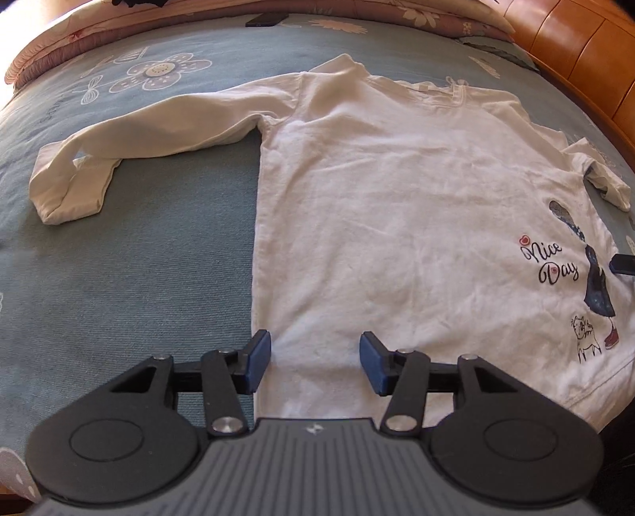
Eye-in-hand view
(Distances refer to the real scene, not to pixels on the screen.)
The segment joining the spot at (x=535, y=353) and the spot at (x=414, y=339) has a length of 108 millimeters.
The segment joining the spot at (x=254, y=67) and the spot at (x=154, y=79) has a length of 161 millimeters.
The segment joining the spot at (x=520, y=168) and the spot at (x=328, y=117) has a length of 248 millimeters.
Given the spot at (x=520, y=168) and the spot at (x=535, y=353), the farther one from the lens is the spot at (x=520, y=168).
In this image, the depth of the spot at (x=328, y=117) is roughly 274 millimeters.
The spot at (x=254, y=67) is at a depth of 360 millimeters.
The spot at (x=154, y=79) lies at roughly 341 millimeters from the camera.
